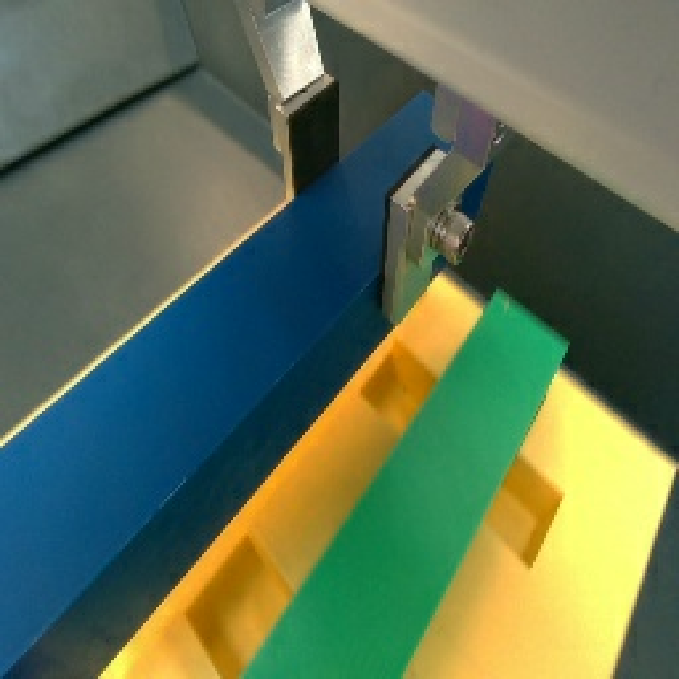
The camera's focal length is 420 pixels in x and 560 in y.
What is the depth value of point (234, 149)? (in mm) About 372 millimetres from the camera.
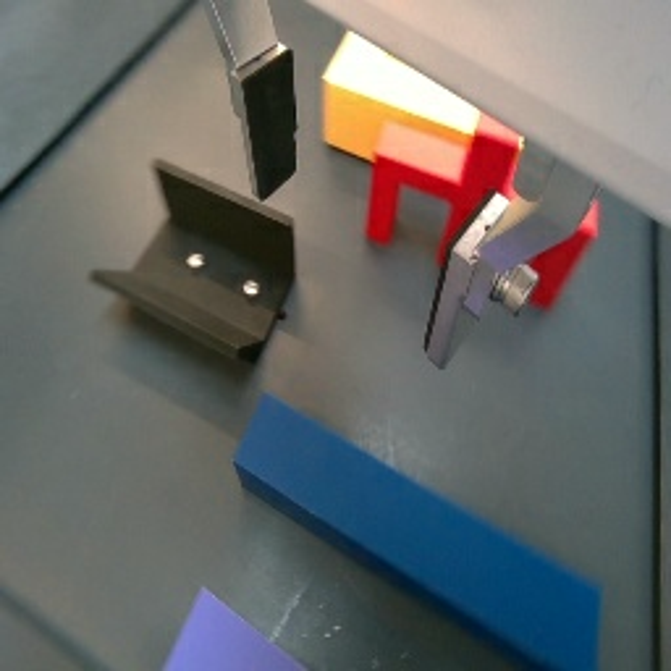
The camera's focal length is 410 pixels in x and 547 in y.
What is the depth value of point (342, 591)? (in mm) About 240 millimetres from the camera.
